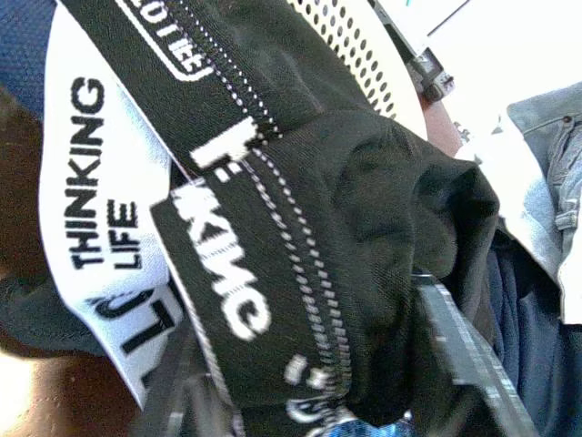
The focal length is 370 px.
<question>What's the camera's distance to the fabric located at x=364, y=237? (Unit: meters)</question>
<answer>0.083 m</answer>
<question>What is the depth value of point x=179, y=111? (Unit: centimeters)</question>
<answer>9.6 cm</answer>
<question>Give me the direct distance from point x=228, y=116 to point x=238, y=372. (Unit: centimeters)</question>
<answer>6.1 cm</answer>
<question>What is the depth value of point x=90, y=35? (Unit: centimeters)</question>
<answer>10.1 cm</answer>
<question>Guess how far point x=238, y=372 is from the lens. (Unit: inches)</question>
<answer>2.7 in</answer>
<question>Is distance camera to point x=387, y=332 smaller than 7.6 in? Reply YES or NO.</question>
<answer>YES</answer>
